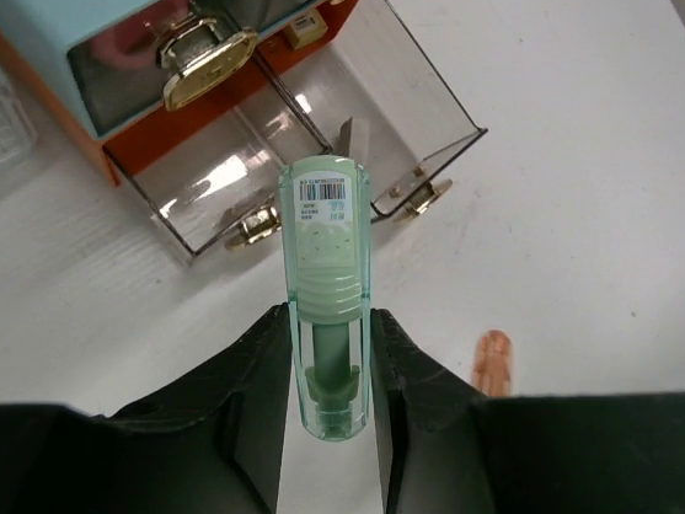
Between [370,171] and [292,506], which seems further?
[370,171]

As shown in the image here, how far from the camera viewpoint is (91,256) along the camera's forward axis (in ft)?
0.81

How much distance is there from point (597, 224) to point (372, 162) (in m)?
0.19

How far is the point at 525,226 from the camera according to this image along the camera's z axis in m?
0.34

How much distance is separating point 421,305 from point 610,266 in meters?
0.17

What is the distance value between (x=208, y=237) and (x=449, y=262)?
6.09 inches

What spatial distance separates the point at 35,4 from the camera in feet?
0.38

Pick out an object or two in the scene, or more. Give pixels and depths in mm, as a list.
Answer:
- pale green translucent tube (326,285): 137 mm

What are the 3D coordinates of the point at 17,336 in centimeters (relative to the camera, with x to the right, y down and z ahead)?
(-15.8, 3.9, 23.4)

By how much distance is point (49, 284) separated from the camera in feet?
0.79

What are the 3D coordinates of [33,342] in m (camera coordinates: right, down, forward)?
(-0.152, 0.042, 0.236)

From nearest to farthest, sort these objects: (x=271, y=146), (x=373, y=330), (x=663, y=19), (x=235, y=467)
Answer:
(x=235, y=467)
(x=373, y=330)
(x=271, y=146)
(x=663, y=19)

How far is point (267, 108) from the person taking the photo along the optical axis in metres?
0.29

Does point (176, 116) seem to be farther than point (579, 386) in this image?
No

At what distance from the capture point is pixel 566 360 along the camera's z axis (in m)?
0.34

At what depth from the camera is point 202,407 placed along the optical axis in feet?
0.24

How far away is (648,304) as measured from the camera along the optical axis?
378 millimetres

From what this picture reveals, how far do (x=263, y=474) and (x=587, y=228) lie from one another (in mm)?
342
